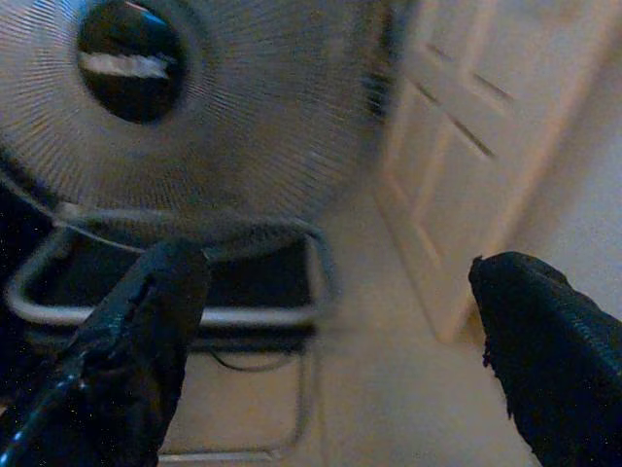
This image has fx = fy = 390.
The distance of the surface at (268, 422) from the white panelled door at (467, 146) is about 754 millimetres.
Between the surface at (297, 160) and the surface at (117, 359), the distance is 371 millimetres.
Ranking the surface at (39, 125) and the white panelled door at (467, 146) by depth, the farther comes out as the white panelled door at (467, 146).
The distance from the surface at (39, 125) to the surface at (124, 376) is 421 millimetres.
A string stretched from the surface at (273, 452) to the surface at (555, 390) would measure 833 millimetres.
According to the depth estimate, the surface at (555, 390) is 70 millimetres from the camera.
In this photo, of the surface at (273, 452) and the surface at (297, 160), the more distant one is the surface at (273, 452).
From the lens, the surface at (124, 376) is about 61 millimetres away.
